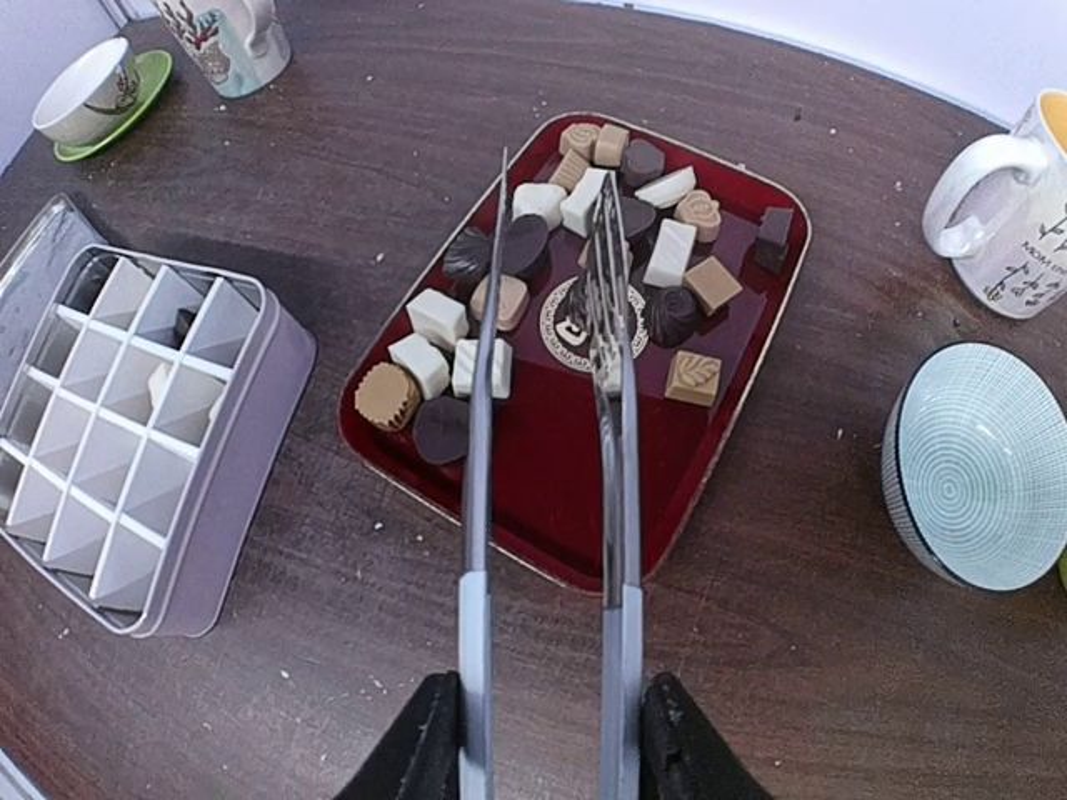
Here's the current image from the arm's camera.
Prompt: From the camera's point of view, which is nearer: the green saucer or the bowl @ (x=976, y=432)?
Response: bowl

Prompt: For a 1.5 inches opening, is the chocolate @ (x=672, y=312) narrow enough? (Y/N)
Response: Y.

